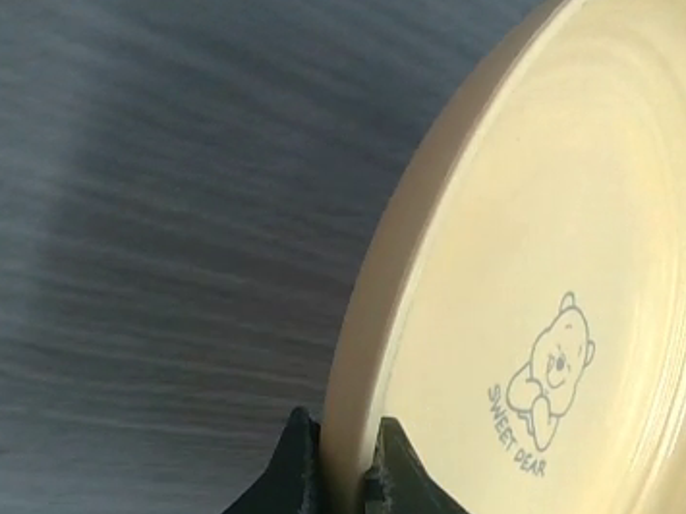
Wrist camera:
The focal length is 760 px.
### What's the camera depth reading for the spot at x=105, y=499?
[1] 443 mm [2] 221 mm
[2]

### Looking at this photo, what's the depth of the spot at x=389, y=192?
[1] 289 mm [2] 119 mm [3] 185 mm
[1]

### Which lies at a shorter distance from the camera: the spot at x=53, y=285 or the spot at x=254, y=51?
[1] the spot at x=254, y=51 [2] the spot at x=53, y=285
[2]

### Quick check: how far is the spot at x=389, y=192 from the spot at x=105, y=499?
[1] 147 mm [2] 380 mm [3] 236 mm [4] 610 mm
[1]

